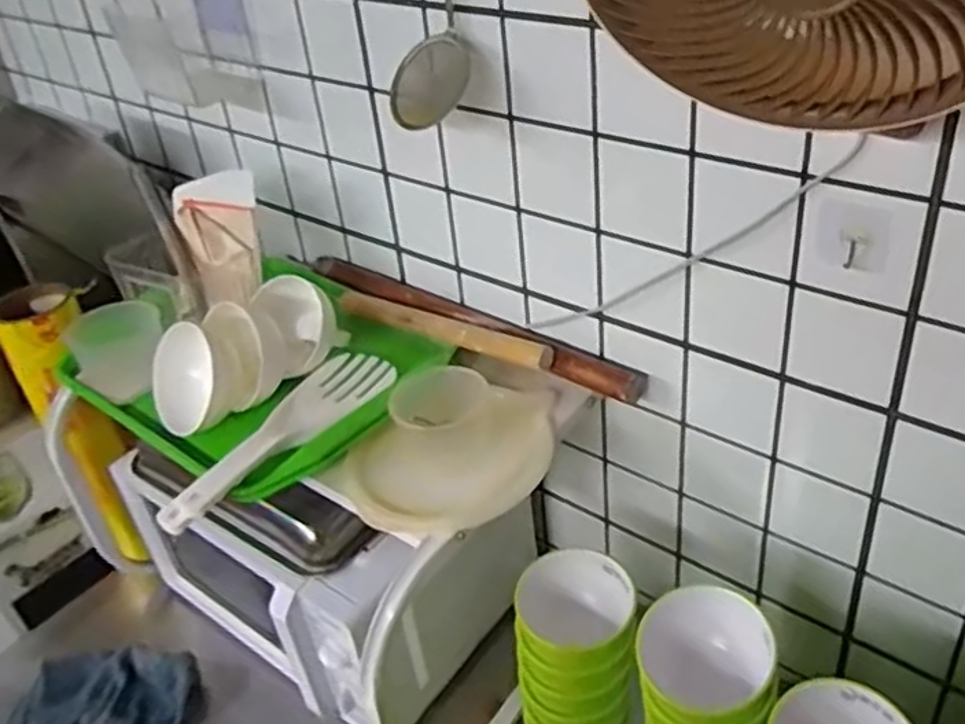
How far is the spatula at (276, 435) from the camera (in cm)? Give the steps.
Edge pixels: (156, 519), (385, 361)
Real size ≈ 27.4 cm
Size in the image = √((385 - 156)² + (519 - 361)²) = 278 px
Focal length ≈ 810 px
Distance = focal length × real size / size in the image = 810 × 27.4 / 278 = 79.8 cm
